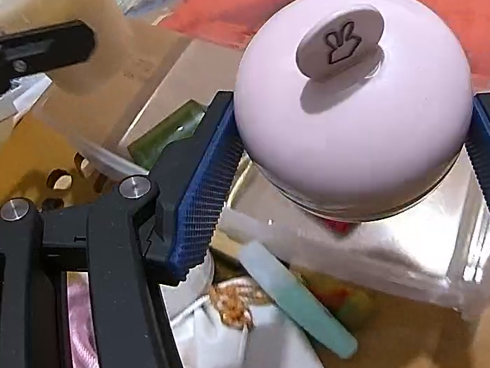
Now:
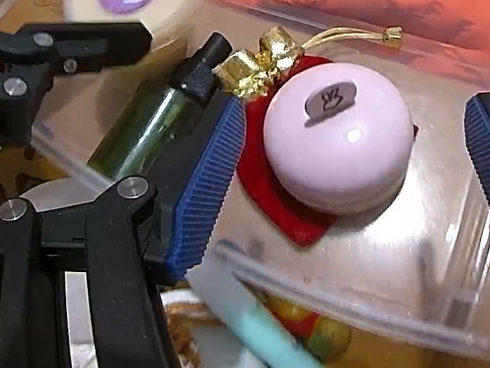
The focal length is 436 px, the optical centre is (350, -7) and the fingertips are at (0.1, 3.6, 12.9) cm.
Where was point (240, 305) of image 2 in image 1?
[283, 282]
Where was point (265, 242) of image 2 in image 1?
[300, 233]
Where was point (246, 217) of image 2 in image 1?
[279, 213]
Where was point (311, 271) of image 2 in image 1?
[341, 258]
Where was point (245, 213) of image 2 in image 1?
[278, 209]
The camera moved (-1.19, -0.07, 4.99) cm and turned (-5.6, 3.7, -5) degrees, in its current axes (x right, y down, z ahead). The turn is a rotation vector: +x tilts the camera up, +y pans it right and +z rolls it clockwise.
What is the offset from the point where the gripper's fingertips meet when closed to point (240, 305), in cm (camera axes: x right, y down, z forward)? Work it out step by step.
In image 1: (283, 282)
Lens distortion: too large to triangulate
Depth by eye ≈ 11.8 cm
Right of the camera ≈ -3.8 cm
Down from the camera ≈ 10.7 cm
From the fingertips = (right, down, depth) - fingertips = (-3.8, 10.7, 11.8) - (0.1, 3.6, 12.9) = (-3.9, 7.1, -1.1) cm
Between the fingers? no
